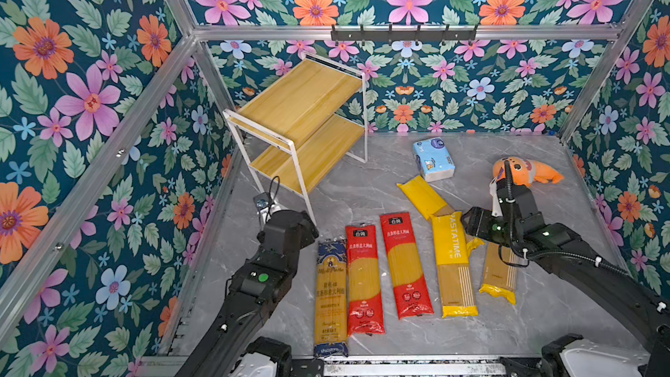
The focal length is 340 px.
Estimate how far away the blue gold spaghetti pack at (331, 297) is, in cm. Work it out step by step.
True span ≈ 28.8 cm
Opposite edges: (331, 238), (331, 356)
Span in pixels = 356 - 238 = 118 px
Depth = focal length × true span / span in pixels = 340 × 28.8 / 118 = 83.0 cm
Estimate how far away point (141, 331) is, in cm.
79.5
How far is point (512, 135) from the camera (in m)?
1.260
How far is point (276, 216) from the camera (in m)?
0.618
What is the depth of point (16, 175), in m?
0.527
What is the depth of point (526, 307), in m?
0.855
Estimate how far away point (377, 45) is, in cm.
100.0
